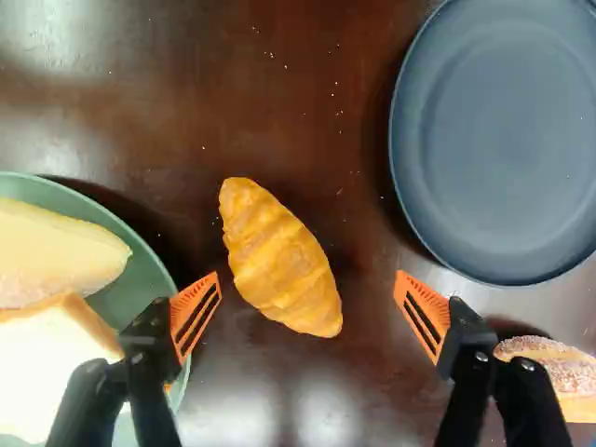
**Report the vector from the camera to the croissant as three numbers in millimeters, with axes x right, y down, z forward.**
(-16, 17, 144)

